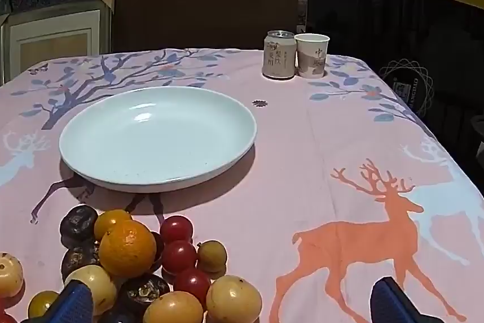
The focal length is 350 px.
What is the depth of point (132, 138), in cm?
46.6
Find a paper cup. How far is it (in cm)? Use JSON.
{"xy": [310, 45], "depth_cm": 63.6}
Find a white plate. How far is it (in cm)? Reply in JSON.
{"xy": [150, 139], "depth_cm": 46.3}
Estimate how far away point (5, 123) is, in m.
0.513
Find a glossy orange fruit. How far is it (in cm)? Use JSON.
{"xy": [128, 244], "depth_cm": 24.6}
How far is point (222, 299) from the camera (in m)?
0.236
